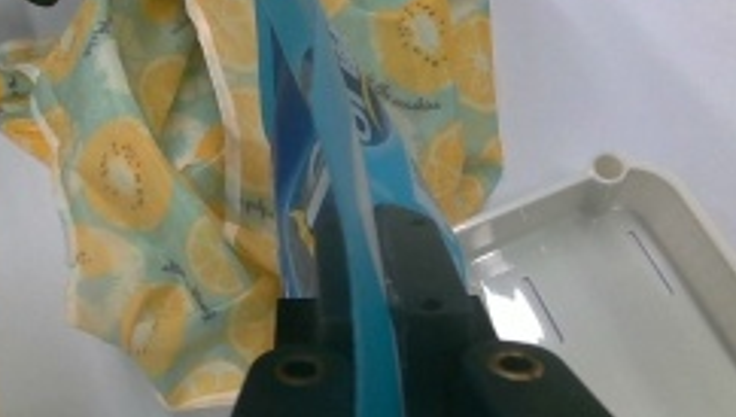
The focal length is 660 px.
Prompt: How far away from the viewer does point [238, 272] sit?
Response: Approximately 26.8 cm

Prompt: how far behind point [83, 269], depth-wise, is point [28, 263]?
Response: Approximately 9.3 cm

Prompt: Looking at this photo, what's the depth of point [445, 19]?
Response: Approximately 28.1 cm

